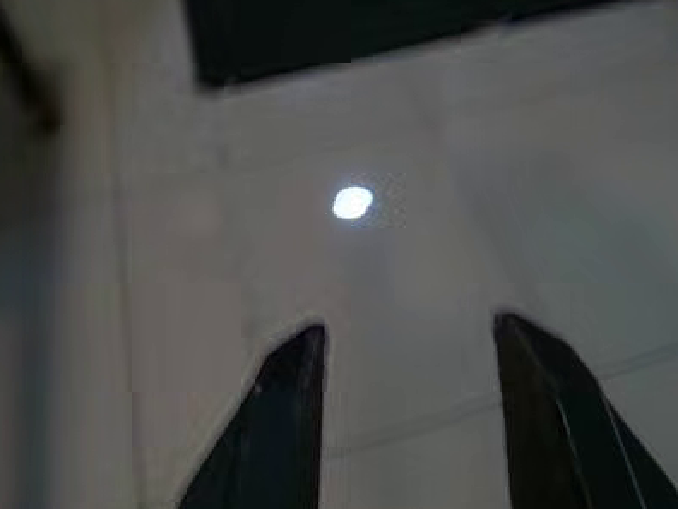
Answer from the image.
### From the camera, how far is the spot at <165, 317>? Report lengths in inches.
About 40.8 in

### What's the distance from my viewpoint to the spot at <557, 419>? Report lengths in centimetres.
About 8.1 cm

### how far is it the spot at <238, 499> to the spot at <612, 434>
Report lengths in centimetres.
About 4.1 cm

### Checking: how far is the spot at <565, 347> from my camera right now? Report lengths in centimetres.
About 9.6 cm

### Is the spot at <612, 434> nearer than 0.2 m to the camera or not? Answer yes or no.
Yes

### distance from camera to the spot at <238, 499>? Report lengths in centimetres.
About 7.1 cm

